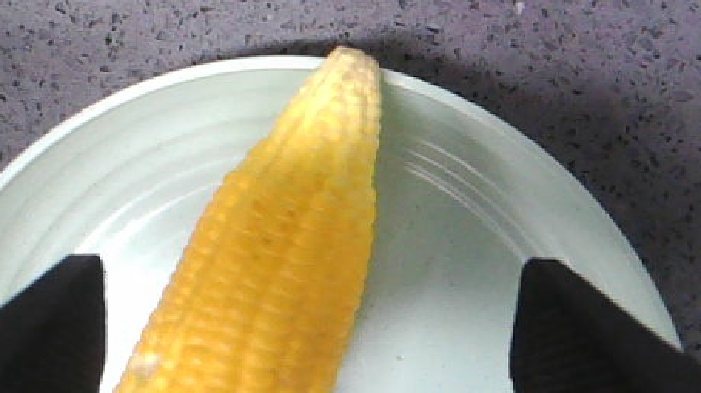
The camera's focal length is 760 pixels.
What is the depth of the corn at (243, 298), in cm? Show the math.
True size: about 3.9 cm
Edge pixels: (178, 268), (346, 345)
Apparent size = sqrt((346 - 178)^2 + (345 - 268)^2) = 185 px
Depth = focal length * true size / apparent size = 760 * 3.9 / 185 = 16.0 cm
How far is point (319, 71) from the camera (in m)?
0.173
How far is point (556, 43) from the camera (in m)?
0.210
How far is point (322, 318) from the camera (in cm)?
15.8
